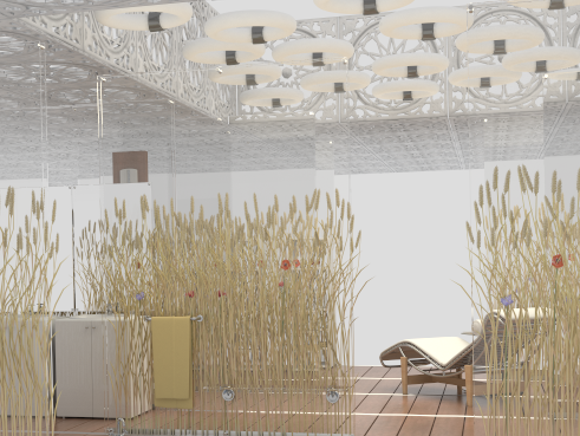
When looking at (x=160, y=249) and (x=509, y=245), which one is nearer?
(x=509, y=245)

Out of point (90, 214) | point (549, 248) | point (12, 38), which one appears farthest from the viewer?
point (90, 214)

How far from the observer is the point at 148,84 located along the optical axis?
7.48 meters

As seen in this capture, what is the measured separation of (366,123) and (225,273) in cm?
537

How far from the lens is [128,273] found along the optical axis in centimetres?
746

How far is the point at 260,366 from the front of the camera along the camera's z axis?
7260mm

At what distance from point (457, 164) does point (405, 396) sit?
30.9 feet

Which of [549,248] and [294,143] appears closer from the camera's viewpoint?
[549,248]

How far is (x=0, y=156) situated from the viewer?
6.33 meters

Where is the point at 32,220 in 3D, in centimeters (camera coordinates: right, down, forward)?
(-157, 1, 627)

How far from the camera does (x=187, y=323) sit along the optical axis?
7.28 meters

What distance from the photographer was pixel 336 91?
7.23 m

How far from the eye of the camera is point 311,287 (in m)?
7.22

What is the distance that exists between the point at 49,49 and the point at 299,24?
5453mm

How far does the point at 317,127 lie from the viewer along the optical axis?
23.8 feet

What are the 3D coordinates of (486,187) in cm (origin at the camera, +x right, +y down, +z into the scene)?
(104, -16, 580)

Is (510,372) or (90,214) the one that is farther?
(90,214)

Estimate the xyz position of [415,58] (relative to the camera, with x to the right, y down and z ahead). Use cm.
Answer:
(113, -145, 981)

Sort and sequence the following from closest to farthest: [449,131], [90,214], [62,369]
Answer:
[62,369] < [90,214] < [449,131]

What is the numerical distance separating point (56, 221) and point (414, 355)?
3.67m

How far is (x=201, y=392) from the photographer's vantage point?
7328 millimetres

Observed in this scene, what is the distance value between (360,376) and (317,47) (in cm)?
378

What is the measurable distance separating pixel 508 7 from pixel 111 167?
3.06 m
